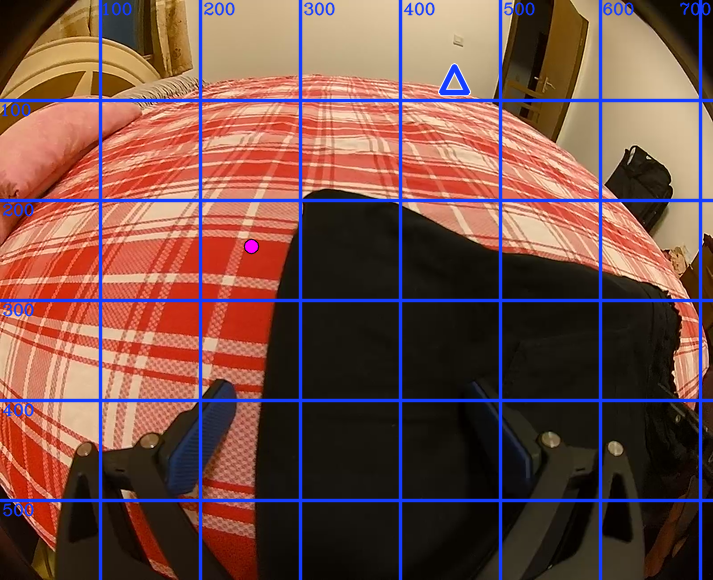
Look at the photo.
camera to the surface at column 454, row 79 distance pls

By my estimate, the surface at column 454, row 79 is 157.0 cm from the camera.

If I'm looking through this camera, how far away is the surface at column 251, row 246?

The scene depth at the surface at column 251, row 246 is 16.6 cm.

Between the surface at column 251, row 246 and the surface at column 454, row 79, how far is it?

In the real scene, the surface at column 454, row 79 and the surface at column 251, row 246 are separated by 248.5 cm, point to point.

